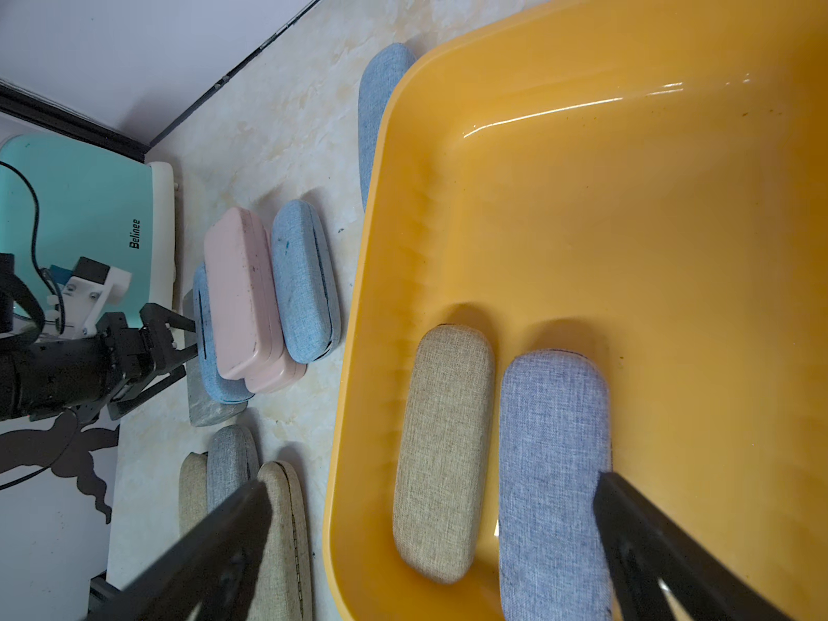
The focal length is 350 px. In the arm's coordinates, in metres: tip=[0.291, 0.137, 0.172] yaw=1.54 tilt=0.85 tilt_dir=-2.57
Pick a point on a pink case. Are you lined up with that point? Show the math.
Pink case: pixel (253, 357)
Going straight down, the gripper lands at: (553, 442)
Gap right in the picture: about -0.263 m
Gap up in the picture: about 0.049 m
Picture right, in the arm's axes = (cos(yaw), sin(yaw)) = (cos(1.54), sin(1.54)) = (0.031, 1.000)
Picture up, in the arm's axes = (-sin(yaw), cos(yaw)) = (-1.000, 0.031)
Move = gap right * picture right + gap up * picture up = -0.263 * (0.031, 1.000) + 0.049 * (-1.000, 0.031) = (-0.057, -0.261) m
Target = tip + move = (0.291, 0.137) + (-0.057, -0.261) = (0.234, -0.124) m
Distance to move = sqrt((-0.057)^2 + (-0.261)^2) = 0.267 m
Lined up (within 0.02 m)? 0.267 >= 0.02, so no
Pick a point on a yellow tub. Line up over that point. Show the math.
Yellow tub: pixel (657, 186)
Going straight down, the gripper lands at: (553, 442)
Gap right in the picture: about 0.064 m
Gap up in the picture: about 0.142 m
Picture right, in the arm's axes = (cos(yaw), sin(yaw)) = (cos(1.54), sin(1.54)) = (0.031, 1.000)
Picture up, in the arm's axes = (-sin(yaw), cos(yaw)) = (-1.000, 0.031)
Move = gap right * picture right + gap up * picture up = 0.064 * (0.031, 1.000) + 0.142 * (-1.000, 0.031) = (-0.140, 0.068) m
Target = tip + move = (0.291, 0.137) + (-0.140, 0.068) = (0.151, 0.205) m
Distance to move = sqrt((-0.140)^2 + 0.068^2) = 0.156 m
Lined up to begin with (within 0.02 m)? 0.156 >= 0.02, so no
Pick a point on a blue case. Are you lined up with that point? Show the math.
Blue case: pixel (301, 255)
Going straight down, the gripper lands at: (553, 442)
Gap right in the picture: about -0.232 m
Gap up in the picture: about 0.142 m
Picture right, in the arm's axes = (cos(yaw), sin(yaw)) = (cos(1.54), sin(1.54)) = (0.031, 1.000)
Picture up, in the arm's axes = (-sin(yaw), cos(yaw)) = (-1.000, 0.031)
Move = gap right * picture right + gap up * picture up = -0.232 * (0.031, 1.000) + 0.142 * (-1.000, 0.031) = (-0.149, -0.228) m
Target = tip + move = (0.291, 0.137) + (-0.149, -0.228) = (0.142, -0.091) m
Distance to move = sqrt((-0.149)^2 + (-0.228)^2) = 0.272 m
Lined up (within 0.02 m)? 0.272 >= 0.02, so no
